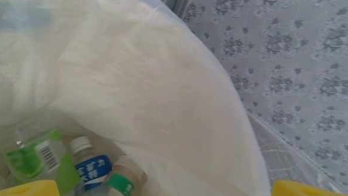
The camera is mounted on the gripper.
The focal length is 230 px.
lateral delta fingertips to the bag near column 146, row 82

16 millimetres to the left

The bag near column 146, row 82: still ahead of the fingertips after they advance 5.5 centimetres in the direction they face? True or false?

true

